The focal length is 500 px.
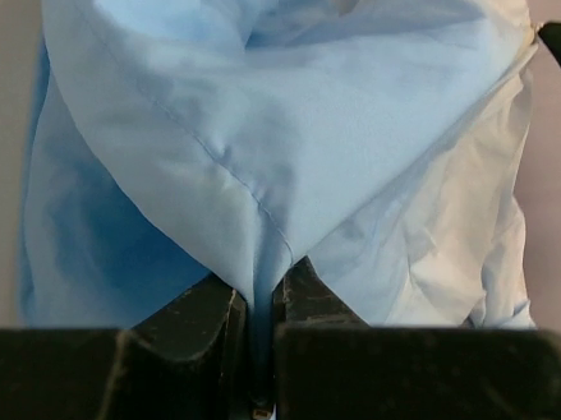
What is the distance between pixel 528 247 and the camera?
828mm

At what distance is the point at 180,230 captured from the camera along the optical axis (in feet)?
0.388

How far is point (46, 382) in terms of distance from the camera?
3.3cm

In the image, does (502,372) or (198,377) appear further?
(198,377)

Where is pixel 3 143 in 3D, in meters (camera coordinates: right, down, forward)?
(-0.132, -0.032, 0.238)

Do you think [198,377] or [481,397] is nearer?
[481,397]

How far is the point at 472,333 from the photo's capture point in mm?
35

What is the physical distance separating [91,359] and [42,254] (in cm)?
19.3

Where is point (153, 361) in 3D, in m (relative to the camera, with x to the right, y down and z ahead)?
(-0.011, 0.013, 0.043)

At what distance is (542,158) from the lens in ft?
2.780

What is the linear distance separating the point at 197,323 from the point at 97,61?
4.02 inches

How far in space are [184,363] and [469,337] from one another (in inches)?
1.13

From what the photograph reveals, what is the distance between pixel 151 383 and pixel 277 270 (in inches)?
2.63

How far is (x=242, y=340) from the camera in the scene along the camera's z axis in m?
0.093

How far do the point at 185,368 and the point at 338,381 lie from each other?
0.074 ft

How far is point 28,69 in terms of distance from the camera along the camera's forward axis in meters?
0.255

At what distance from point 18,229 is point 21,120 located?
56 millimetres

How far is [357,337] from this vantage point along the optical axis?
3.5cm

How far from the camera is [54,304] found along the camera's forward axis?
0.664ft

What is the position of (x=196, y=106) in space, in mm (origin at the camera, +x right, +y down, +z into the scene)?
(-23, -28, 134)
